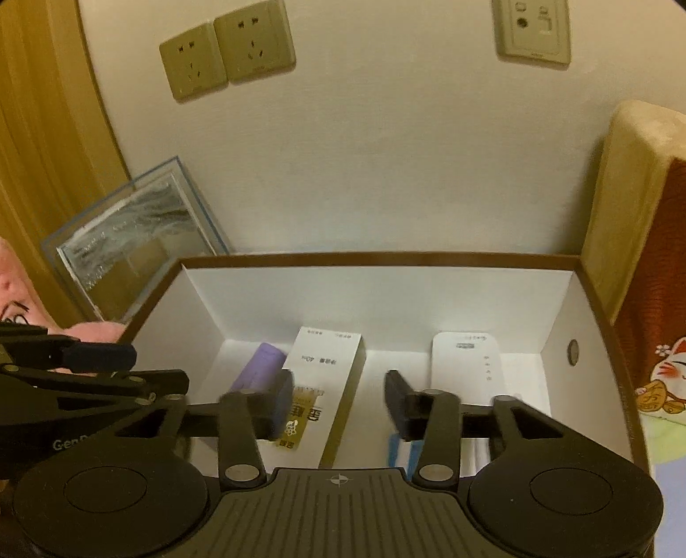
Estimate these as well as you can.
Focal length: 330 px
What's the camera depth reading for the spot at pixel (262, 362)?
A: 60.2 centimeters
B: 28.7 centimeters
B

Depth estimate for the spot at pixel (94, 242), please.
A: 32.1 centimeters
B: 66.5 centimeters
A

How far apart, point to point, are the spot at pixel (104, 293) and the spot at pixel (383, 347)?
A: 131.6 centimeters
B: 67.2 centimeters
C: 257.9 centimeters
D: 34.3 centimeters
D

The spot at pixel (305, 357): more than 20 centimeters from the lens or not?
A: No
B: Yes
B

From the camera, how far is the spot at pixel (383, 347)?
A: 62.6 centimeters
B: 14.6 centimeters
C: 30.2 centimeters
C

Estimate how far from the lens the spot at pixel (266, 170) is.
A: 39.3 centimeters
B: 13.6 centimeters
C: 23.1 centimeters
A

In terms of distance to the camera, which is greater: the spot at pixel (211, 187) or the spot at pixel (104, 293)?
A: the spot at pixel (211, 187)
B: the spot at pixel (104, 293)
A

